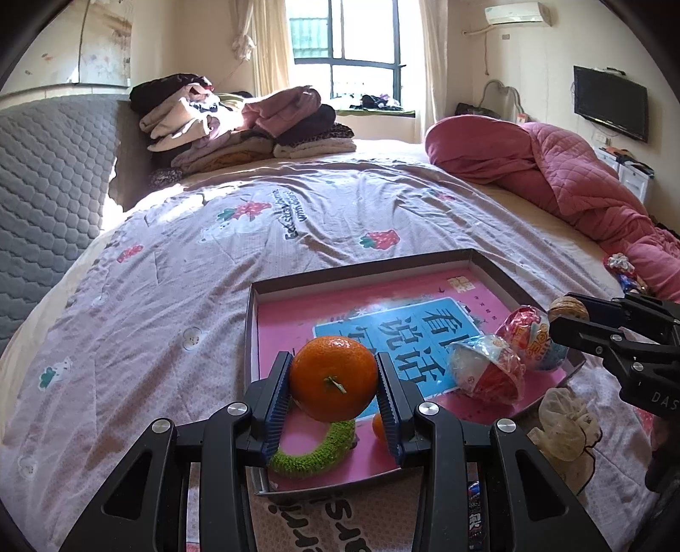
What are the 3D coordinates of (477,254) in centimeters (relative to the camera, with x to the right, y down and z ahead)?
(19.6, -5.1, 32.4)

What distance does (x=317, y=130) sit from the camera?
1.001 m

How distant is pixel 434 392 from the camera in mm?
197

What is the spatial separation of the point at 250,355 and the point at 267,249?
0.703ft

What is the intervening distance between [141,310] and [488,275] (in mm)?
471

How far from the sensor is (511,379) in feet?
0.496

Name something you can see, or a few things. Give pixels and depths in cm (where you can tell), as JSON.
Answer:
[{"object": "walnut", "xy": [568, 308]}, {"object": "green fuzzy ring", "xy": [317, 452]}, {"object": "shallow box tray", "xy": [370, 268], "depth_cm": 31.5}, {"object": "pink quilt", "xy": [561, 170]}, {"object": "crumpled translucent bag", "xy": [561, 425]}, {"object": "grey headboard", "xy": [47, 204]}]

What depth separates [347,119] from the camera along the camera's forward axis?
2337 millimetres

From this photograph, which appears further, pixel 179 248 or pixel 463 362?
pixel 179 248

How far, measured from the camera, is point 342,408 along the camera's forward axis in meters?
0.094

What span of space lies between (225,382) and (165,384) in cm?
6.4

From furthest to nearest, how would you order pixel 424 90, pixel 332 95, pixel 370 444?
1. pixel 332 95
2. pixel 424 90
3. pixel 370 444

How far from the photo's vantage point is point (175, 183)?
911 mm

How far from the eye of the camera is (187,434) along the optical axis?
0.066 meters

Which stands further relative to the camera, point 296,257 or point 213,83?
point 213,83

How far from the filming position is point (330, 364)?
0.099 m

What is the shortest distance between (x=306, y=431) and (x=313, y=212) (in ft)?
1.360

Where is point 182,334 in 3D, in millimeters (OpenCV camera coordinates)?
(-169, 47, 252)
